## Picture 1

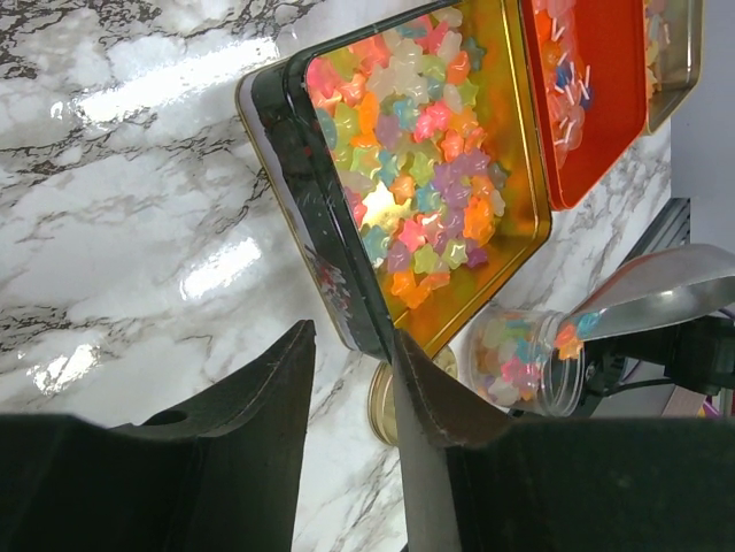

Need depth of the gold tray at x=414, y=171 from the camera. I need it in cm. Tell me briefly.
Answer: About 28.6 cm.
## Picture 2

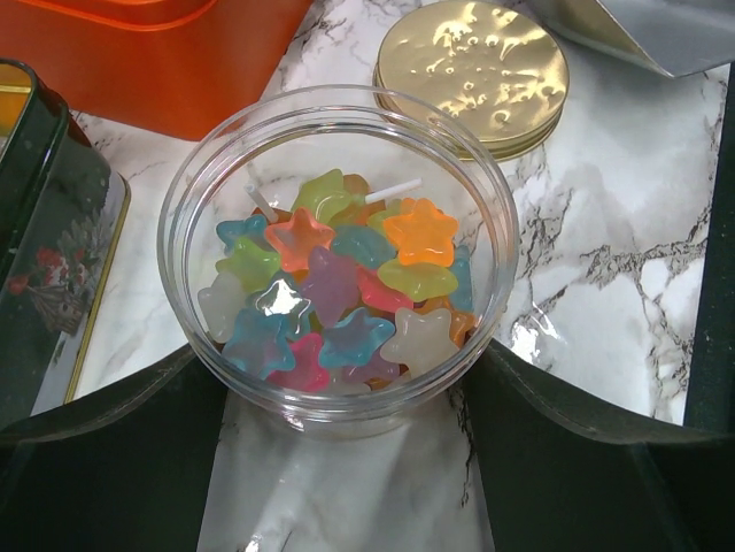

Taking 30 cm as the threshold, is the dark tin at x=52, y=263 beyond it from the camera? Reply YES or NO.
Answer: NO
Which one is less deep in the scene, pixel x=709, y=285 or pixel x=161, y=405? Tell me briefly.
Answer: Looks like pixel x=161, y=405.
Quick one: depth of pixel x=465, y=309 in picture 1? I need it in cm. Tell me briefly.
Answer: It's 28.5 cm away.
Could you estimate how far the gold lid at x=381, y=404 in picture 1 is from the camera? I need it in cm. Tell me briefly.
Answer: 29.9 cm from the camera.
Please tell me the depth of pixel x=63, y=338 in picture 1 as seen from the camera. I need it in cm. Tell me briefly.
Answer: About 17.9 cm from the camera.
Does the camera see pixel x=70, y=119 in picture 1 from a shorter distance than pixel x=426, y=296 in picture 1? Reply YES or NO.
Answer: YES
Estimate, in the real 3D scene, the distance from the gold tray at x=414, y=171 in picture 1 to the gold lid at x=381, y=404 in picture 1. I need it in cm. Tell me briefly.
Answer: Around 15.3 cm.
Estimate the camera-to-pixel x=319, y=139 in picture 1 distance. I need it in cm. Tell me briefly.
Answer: Depth: 18.5 cm.
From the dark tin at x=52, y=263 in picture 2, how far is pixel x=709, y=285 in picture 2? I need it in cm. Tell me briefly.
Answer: I get 22.6 cm.
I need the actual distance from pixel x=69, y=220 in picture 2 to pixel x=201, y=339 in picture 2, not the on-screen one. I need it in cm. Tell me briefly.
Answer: They're about 6.7 cm apart.
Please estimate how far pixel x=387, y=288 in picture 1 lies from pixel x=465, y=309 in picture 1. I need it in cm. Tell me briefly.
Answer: It comes to 5.1 cm.
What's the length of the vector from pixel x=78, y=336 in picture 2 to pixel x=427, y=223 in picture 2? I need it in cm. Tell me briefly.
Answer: The distance is about 12.2 cm.
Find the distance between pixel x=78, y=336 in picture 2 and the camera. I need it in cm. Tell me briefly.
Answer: Roughly 15.0 cm.
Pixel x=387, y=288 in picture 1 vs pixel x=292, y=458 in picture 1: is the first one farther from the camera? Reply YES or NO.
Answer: YES
